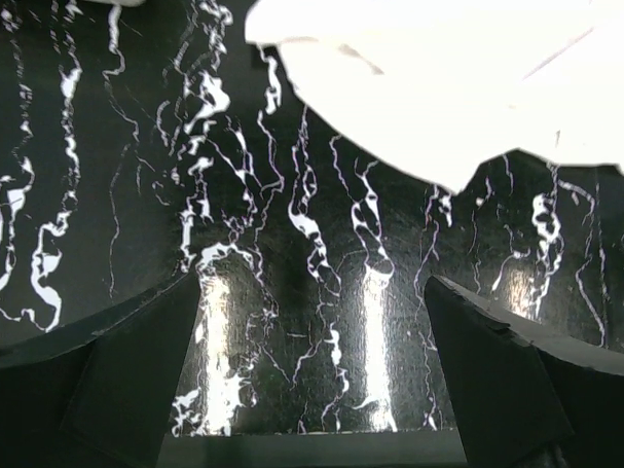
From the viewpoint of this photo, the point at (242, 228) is 0.34 meters away.
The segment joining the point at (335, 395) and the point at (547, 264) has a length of 0.22 meters.
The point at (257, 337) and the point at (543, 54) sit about 0.37 meters from each other.
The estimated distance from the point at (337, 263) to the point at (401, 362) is 0.10 meters.
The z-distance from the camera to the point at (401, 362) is 0.34 meters.
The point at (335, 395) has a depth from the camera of 0.33 meters.
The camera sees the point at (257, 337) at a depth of 0.33 meters.
